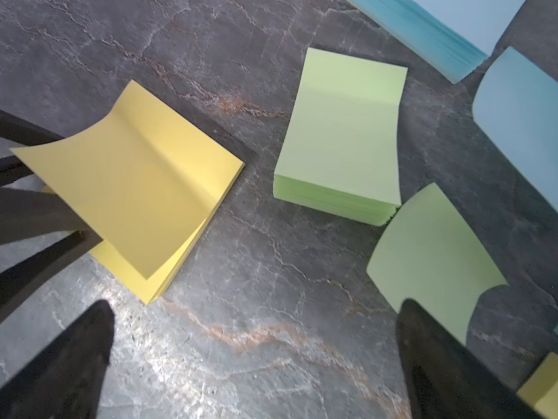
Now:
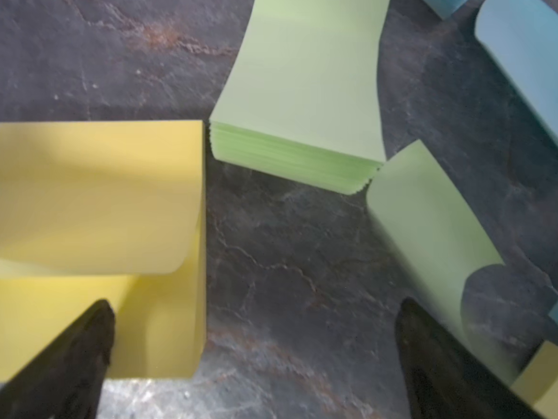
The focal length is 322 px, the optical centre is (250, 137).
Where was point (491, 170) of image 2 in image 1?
[498, 207]
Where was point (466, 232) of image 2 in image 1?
[478, 258]
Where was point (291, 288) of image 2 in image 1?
[333, 298]
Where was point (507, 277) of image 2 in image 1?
[515, 296]
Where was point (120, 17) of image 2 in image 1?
[202, 91]
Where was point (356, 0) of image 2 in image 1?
[380, 75]
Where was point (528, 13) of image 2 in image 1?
[526, 78]
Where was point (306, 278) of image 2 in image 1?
[345, 291]
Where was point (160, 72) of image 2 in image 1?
[230, 131]
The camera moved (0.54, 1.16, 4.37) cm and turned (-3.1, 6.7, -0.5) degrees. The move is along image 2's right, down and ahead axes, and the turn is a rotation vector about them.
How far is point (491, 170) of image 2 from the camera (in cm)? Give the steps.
In image 1: (498, 207)
Lens distortion: small
Without the rotation = (498, 207) rotated by (3.1, -6.7, 0.5) degrees = (440, 186)
Shift in x = 440 - 491 = -51 px
Pixels from centre = 440 - 250 = 190 px
Depth = (focal length · move right - pixels from centre · move ahead) / shift = (322 · 0.54 - 190 · 4.37) / (-51) = (173.88 - 830.3) / (-51) = -656.42 / (-51) = 12.9 cm
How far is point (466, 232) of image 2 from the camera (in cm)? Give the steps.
In image 1: (478, 258)
Lens distortion: small, but non-square pixels can throw off triangulation
Estimated depth ≈ 12.6 cm
